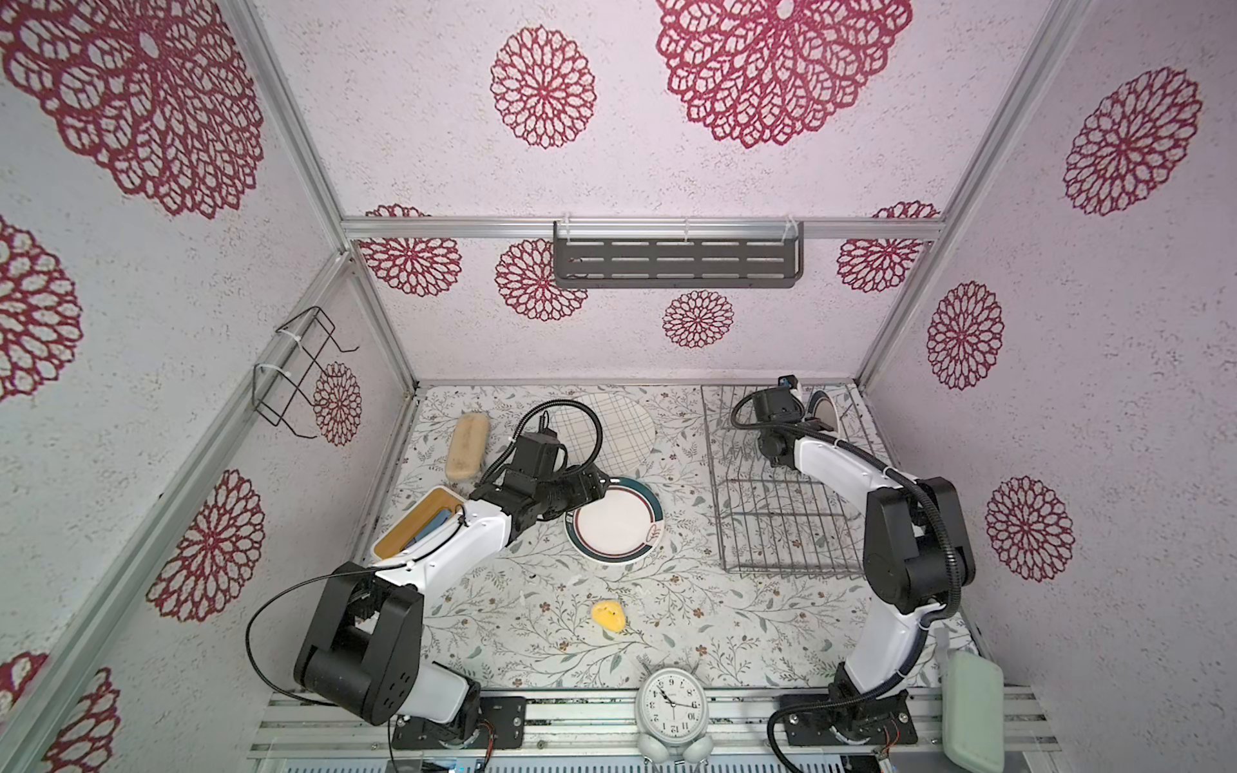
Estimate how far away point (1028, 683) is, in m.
0.80
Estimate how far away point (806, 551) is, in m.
0.94
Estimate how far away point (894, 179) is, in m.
0.89
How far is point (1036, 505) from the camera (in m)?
0.78
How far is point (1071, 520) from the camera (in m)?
0.72
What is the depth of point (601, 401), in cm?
119.4
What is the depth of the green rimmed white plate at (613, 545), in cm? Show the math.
Real size ≈ 15.5 cm
Endpoints: (573, 545), (653, 545)
Apparent size = 653 - 573 = 80 px
Focal length ≈ 480 px
Distance from the camera = focal length × real size / apparent size = 480 × 15.5 / 80 = 93.0 cm
